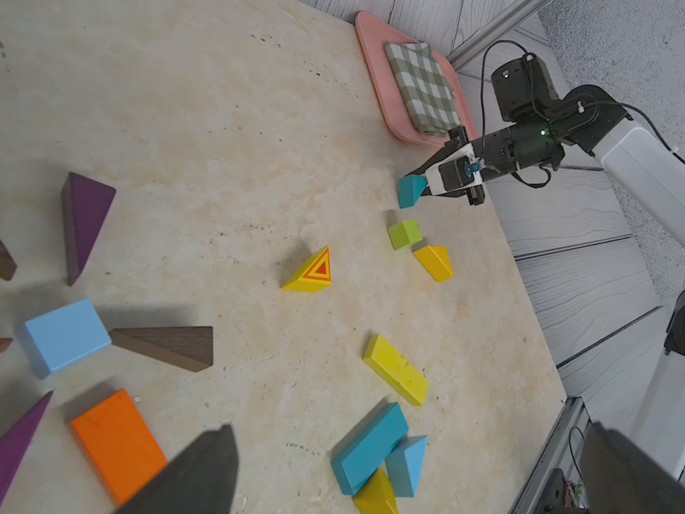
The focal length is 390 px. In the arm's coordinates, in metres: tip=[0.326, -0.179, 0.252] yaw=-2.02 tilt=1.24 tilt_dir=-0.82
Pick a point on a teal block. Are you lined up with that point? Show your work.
Teal block: pixel (357, 462)
Going straight down, the gripper lands at: (112, 482)
Error right in the image ≈ 0.185 m
Error up in the image ≈ 0.021 m
Image right, in the arm's axes = (cos(yaw), sin(yaw)) = (cos(-2.02), sin(-2.02)) = (-0.434, -0.901)
Image up, in the arm's axes = (-sin(yaw), cos(yaw)) = (0.901, -0.434)
Move = error right × image right + error up × image up = 0.185 × (-0.434, -0.901) + 0.021 × (0.901, -0.434) = (-0.061, -0.176) m
Goal = tip + move = (0.326, -0.179) + (-0.061, -0.176) = (0.265, -0.355) m
Length of the move = √((-0.061)² + (-0.176)²) = 0.186 m
Lined up (within 0.02 m)? 0.186 ≥ 0.02, so no
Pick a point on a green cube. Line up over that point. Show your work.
Green cube: pixel (406, 230)
Going straight down, the gripper lands at: (112, 482)
Error right in the image ≈ 0.230 m
Error up in the image ≈ 0.261 m
Image right, in the arm's axes = (cos(yaw), sin(yaw)) = (cos(-2.02), sin(-2.02)) = (-0.434, -0.901)
Image up, in the arm's axes = (-sin(yaw), cos(yaw)) = (0.901, -0.434)
Move = error right × image right + error up × image up = 0.230 × (-0.434, -0.901) + 0.261 × (0.901, -0.434) = (0.135, -0.321) m
Goal = tip + move = (0.326, -0.179) + (0.135, -0.321) = (0.461, -0.500) m
Length of the move = √(0.135² + (-0.321)²) = 0.348 m
Lined up already (within 0.02 m)? 0.348 ≥ 0.02, so no
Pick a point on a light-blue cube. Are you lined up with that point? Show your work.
Light-blue cube: pixel (68, 334)
Going straight down, the gripper lands at: (112, 482)
Error right in the image ≈ -0.051 m
Error up in the image ≈ 0.063 m
Image right, in the arm's axes = (cos(yaw), sin(yaw)) = (cos(-2.02), sin(-2.02)) = (-0.434, -0.901)
Image up, in the arm's axes = (-sin(yaw), cos(yaw)) = (0.901, -0.434)
Move = error right × image right + error up × image up = -0.051 × (-0.434, -0.901) + 0.063 × (0.901, -0.434) = (0.079, 0.019) m
Goal = tip + move = (0.326, -0.179) + (0.079, 0.019) = (0.405, -0.160) m
Length of the move = √(0.079² + 0.019²) = 0.081 m
Lined up (within 0.02 m)? 0.081 ≥ 0.02, so no
